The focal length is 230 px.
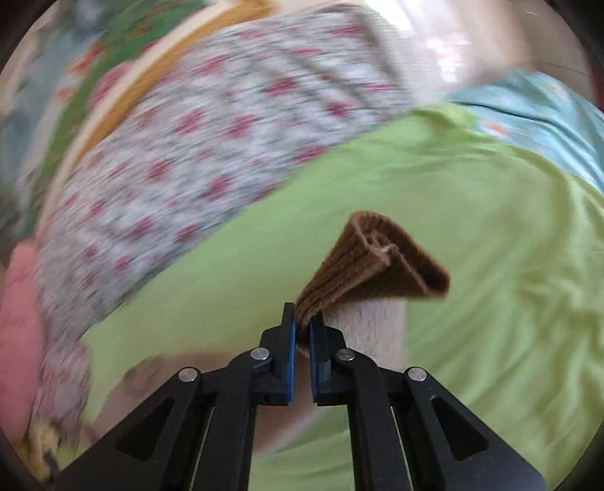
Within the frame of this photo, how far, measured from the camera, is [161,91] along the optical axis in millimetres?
309

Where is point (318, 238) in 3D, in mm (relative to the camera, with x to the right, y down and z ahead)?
(28, -14, 339)

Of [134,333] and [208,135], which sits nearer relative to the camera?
[208,135]

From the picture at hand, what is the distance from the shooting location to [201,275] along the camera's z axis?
1.383 ft

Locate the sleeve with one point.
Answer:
(370, 328)

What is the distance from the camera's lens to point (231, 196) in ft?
1.310

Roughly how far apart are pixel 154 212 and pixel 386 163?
436 mm

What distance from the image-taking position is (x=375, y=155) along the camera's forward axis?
0.355 meters

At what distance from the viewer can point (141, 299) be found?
46.8 cm

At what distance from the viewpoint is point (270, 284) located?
0.330 metres

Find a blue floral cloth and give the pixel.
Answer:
(544, 110)

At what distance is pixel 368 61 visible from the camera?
318 millimetres

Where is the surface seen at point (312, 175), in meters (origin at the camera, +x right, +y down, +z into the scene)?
(0.022, -0.124, 0.383)

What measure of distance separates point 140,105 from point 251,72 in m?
0.232

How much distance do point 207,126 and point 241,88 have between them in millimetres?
91

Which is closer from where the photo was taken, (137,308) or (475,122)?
(475,122)

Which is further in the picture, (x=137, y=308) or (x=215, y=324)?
(x=137, y=308)

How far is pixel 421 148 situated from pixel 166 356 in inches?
24.18

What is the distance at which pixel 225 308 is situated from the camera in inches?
13.96
